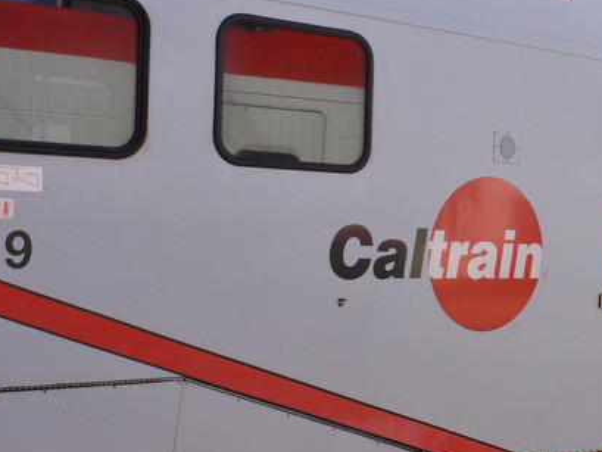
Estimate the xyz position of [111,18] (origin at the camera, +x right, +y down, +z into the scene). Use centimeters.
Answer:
(-72, -80, 396)

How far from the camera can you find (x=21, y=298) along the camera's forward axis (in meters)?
3.76

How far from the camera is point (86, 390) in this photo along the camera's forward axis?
385 centimetres

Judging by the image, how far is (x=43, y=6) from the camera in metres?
3.86

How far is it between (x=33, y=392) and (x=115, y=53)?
1314mm

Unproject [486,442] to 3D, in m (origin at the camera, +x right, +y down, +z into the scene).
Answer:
(0.92, 1.08, 4.76)

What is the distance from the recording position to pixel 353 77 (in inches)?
173

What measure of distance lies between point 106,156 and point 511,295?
6.84ft

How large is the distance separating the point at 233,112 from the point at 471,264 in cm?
138

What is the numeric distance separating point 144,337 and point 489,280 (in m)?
1.71

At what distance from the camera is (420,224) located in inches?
178

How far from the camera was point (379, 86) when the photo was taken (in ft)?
14.5

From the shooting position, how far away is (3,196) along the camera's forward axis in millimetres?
3756

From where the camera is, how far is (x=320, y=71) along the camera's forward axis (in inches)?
170

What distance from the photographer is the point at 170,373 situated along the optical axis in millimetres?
3987

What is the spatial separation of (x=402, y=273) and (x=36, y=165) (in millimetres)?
1627

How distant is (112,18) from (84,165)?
1.93 feet

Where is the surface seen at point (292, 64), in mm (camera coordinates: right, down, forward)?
(-30, -696, 4258)
